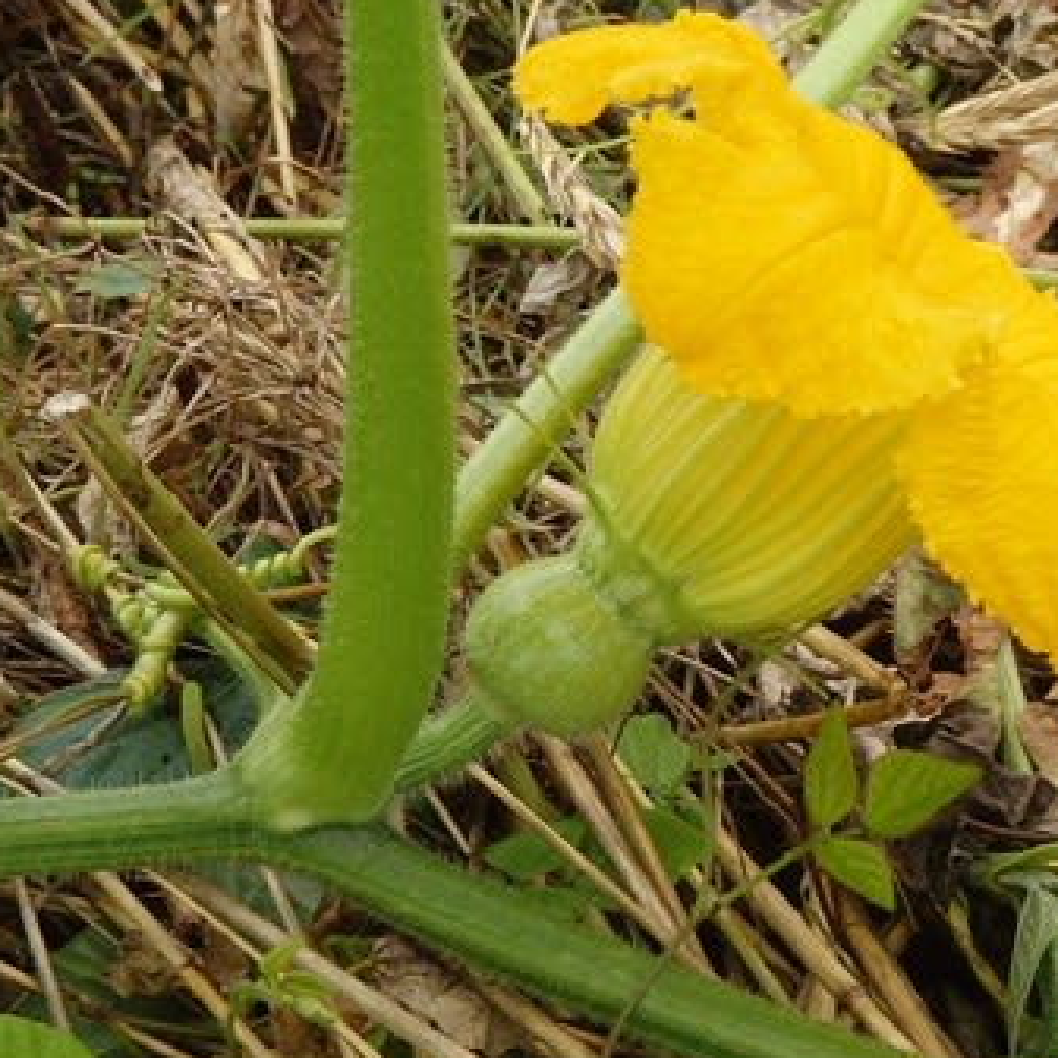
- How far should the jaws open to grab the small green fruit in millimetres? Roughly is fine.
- Looks like 29 millimetres.
